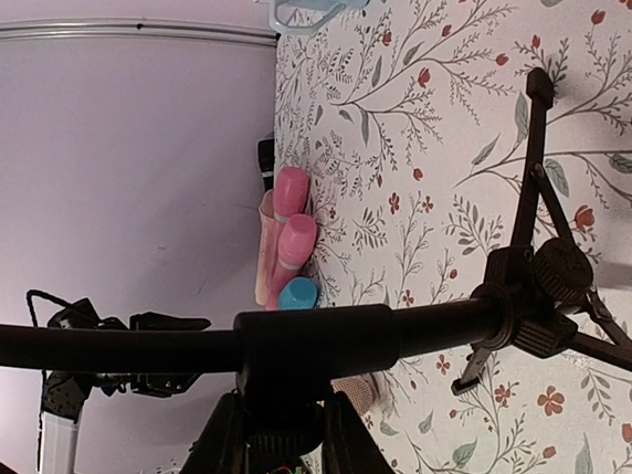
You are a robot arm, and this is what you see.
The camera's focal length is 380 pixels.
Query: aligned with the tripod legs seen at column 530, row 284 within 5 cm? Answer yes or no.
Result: No
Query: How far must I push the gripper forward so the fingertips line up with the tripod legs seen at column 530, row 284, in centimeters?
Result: 2.4 cm
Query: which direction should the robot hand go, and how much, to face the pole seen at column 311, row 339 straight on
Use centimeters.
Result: Right by 0.6 cm, up by 2.6 cm
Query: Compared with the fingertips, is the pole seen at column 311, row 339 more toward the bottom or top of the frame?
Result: Top
